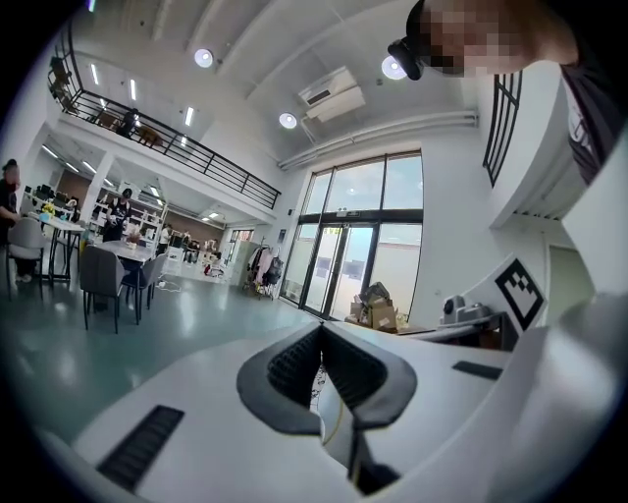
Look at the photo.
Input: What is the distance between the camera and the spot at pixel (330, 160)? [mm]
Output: 4230 millimeters
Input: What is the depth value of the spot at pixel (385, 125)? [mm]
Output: 2804 millimeters
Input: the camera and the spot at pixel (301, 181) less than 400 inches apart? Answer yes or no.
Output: yes
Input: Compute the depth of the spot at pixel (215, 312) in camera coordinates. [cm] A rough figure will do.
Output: 215 centimeters
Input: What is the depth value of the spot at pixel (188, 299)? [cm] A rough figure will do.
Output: 222 centimeters
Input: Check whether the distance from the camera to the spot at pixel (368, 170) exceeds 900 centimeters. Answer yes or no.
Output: no
